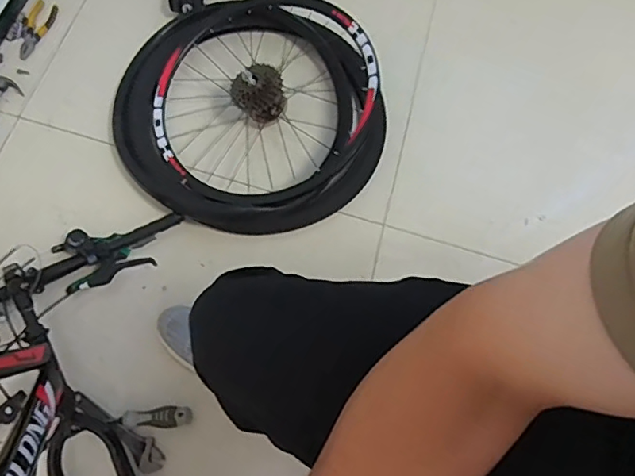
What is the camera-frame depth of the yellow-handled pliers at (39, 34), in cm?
121.8
